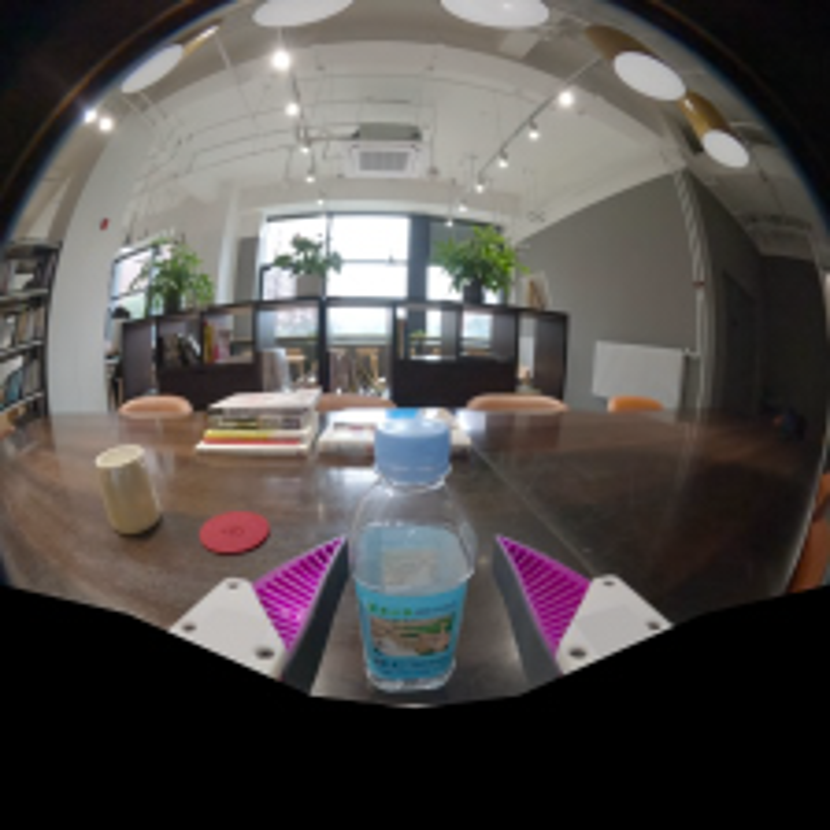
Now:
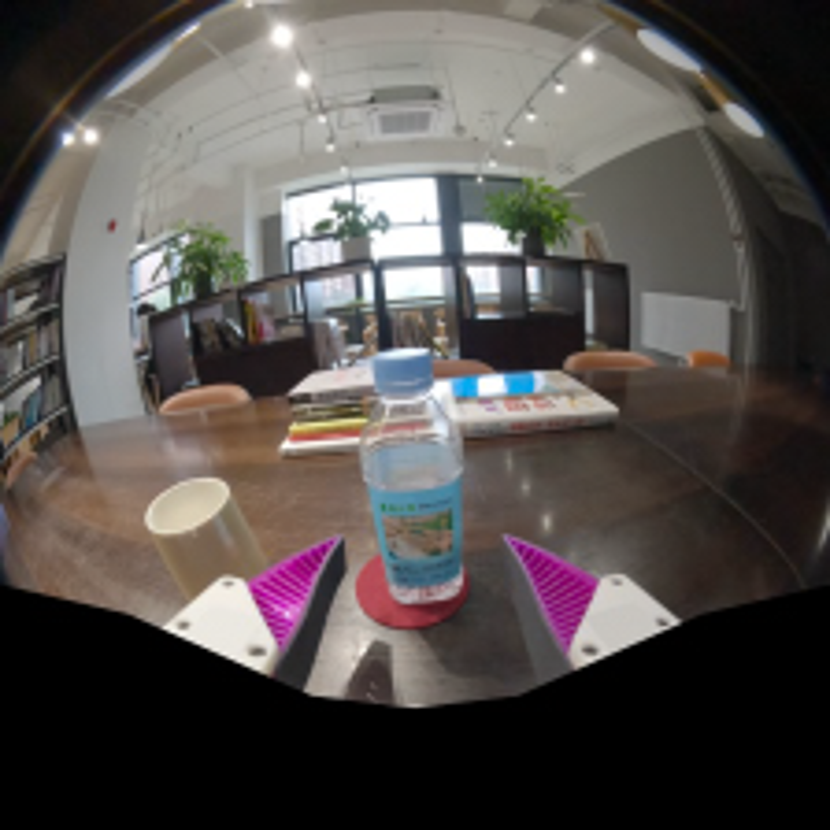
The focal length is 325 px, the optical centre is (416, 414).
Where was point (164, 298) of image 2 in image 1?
[139, 305]
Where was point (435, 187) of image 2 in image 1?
[408, 226]
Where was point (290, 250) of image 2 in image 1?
[262, 274]
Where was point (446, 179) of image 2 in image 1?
[419, 219]
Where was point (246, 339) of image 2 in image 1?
[202, 358]
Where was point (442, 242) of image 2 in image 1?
[407, 282]
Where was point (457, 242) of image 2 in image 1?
[422, 283]
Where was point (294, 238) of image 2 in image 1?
[267, 263]
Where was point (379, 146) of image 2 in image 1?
[358, 181]
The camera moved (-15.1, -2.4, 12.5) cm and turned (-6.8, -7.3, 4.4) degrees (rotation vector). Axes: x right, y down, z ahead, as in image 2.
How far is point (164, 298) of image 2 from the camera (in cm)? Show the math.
Same point in image 1: (139, 305)
Lens distortion: too large to triangulate
Depth by eye ≈ 518.5 cm
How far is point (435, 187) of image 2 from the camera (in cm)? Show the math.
Same point in image 1: (408, 226)
Lens distortion: too large to triangulate
Depth by eye ≈ 509.6 cm
